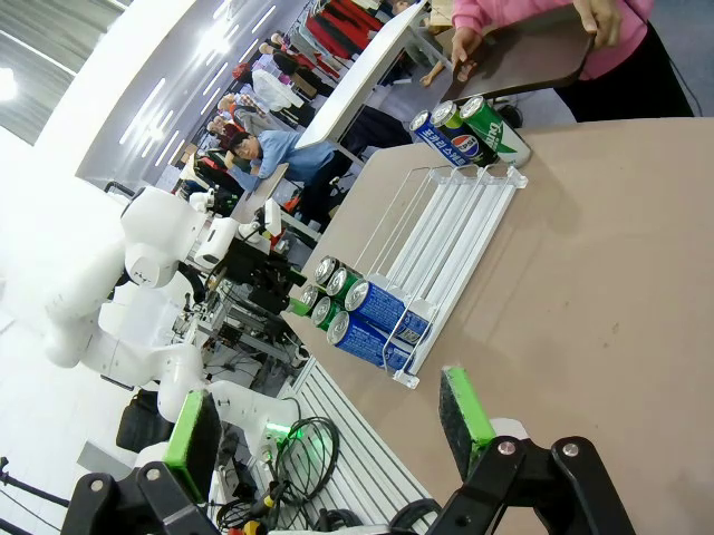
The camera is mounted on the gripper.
[request] Please tell me the depth of the surface at (224,342) as seen from the camera.
[reply] The distance between the camera and the surface at (224,342) comes out to 3.0 m.
[request] distance camera the surface at (162,68)
[reply] As far as I can tell, the surface at (162,68) is 4.0 m from the camera.
[request] Estimate the camera's range to the surface at (314,198).
[reply] Measured from the camera, the surface at (314,198) is 3.0 m away.
[request] Find the depth of the surface at (225,31).
[reply] From the lens, the surface at (225,31) is about 4.4 m away.
[request] What is the distance between the camera and the surface at (344,479)?
[reply] The camera sees the surface at (344,479) at a depth of 0.8 m.
[request] How far is the surface at (206,68) from where the picture was taken?
[reply] The surface at (206,68) is at a depth of 4.5 m.
[request] Tell me the distance from the viewpoint to the surface at (148,418).
[reply] The surface at (148,418) has a depth from the camera of 2.7 m.
[request] How far is the surface at (206,68) away from the surface at (148,418)?
[reply] distance from the surface at (206,68) to the surface at (148,418) is roughly 4.2 m
